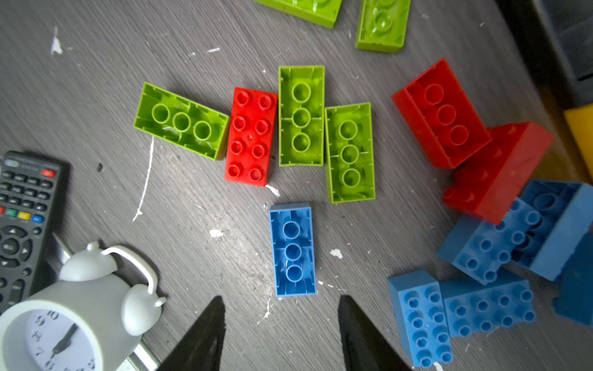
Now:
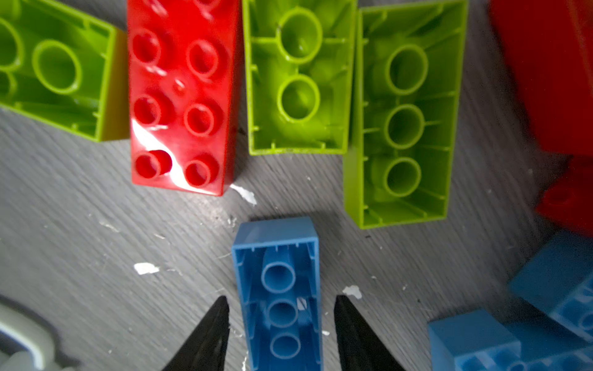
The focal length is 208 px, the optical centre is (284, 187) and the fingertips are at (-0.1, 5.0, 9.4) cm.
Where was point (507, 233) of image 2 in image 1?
[429, 217]
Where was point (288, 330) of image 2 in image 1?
[296, 263]
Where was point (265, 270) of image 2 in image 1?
[284, 225]
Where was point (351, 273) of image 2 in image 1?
[334, 240]
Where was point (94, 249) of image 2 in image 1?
[189, 220]
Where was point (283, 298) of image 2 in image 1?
[293, 242]
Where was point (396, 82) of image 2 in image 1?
[343, 135]
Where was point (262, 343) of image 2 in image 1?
[281, 270]
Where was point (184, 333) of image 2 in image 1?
[233, 278]
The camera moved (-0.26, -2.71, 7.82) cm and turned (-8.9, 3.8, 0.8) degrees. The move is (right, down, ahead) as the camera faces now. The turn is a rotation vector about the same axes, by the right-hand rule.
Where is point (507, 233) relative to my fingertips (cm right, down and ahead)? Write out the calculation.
In image 1: (429, 217)
Lens distortion: small
With the camera's turn undone = (429, 217) rotated by (8.9, -3.8, -0.8) degrees = (408, 182)
Shift in x = 408 − 507 = -99 px
Pixels from centre = 408 − 284 = 124 px
Depth = (focal length × move right − pixels from centre × move ahead) ÷ shift = (208 × (-0.26) − 124 × 7.82) ÷ (-99) = (-54.08 − 969.68) ÷ (-99) = -1023.76 ÷ (-99) = 10.3 cm
Right of the camera ≈ 11.1 cm
Down from the camera ≈ 2.1 cm
Offset = (right, down, depth) − fingertips = (11.1, 2.1, 10.3) − (-0.1, 5.0, 9.4) = (11.2, -2.9, 0.9) cm
Would the fingertips close on that exact spot? no
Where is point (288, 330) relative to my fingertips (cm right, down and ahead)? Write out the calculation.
In image 1: (296, 263)
Lens distortion: small
With the camera's turn undone = (296, 263) rotated by (8.9, -3.8, -0.8) degrees = (283, 228)
Shift in y = 228 − 330 = -102 px
Pixels from centre = 228 − 187 = 41 px
Depth = (focal length × move down − pixels from centre × move ahead) ÷ shift = (208 × (-2.71) − 41 × 7.82) ÷ (-102) = (-563.68 − 320.62) ÷ (-102) = -884.3 ÷ (-102) = 8.7 cm
Right of the camera ≈ 0.2 cm
Down from the camera ≈ 5.6 cm
Offset = (right, down, depth) − fingertips = (0.2, 5.6, 8.7) − (-0.1, 5.0, 9.4) = (0.3, 0.6, -0.7) cm
Would the fingertips close on that exact spot? yes
